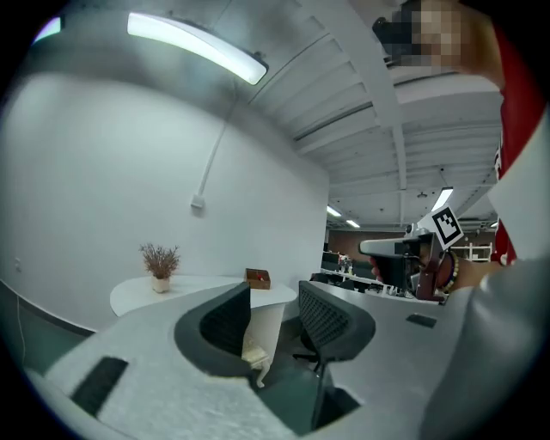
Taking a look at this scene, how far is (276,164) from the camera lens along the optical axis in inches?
59.52

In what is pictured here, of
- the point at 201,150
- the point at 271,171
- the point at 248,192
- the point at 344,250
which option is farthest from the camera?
the point at 344,250

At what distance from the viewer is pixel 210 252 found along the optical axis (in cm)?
102.5

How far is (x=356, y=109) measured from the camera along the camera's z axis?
105.8 centimetres

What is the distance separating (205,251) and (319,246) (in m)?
1.68

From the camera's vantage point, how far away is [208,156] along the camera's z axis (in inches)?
40.17

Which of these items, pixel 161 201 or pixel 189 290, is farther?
pixel 161 201

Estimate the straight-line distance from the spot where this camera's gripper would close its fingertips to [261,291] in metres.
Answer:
0.95

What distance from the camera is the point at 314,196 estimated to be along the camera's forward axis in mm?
1980

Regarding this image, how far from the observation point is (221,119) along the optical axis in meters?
1.08

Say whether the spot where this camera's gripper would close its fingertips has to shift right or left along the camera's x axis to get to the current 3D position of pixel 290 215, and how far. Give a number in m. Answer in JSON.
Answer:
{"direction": "right", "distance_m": 0.197}

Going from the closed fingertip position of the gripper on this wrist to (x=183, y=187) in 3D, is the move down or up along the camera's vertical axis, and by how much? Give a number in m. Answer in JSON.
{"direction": "up", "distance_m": 0.303}

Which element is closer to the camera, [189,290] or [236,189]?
[189,290]

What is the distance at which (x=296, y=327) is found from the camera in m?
1.62

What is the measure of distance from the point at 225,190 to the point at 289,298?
104.1 centimetres

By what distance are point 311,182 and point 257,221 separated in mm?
1159

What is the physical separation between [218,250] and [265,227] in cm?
53.6

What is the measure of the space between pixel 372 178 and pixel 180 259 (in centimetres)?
318.7

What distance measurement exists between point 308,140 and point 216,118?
1.25 m

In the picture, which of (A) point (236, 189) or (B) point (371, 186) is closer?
(A) point (236, 189)

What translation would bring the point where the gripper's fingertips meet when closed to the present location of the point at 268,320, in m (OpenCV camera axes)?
(-0.047, 0.705, 0.705)

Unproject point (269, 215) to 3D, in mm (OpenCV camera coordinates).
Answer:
(-49, -41, 1423)

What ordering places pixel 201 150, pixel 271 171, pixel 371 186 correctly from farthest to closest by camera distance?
pixel 371 186
pixel 271 171
pixel 201 150

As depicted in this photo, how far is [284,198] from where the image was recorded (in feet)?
5.18

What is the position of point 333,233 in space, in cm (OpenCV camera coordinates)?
(257.9, 61.9, 524.9)

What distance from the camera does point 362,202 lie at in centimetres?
324.7

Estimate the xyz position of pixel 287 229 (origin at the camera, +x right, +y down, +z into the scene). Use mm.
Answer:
(169, 125, 1588)
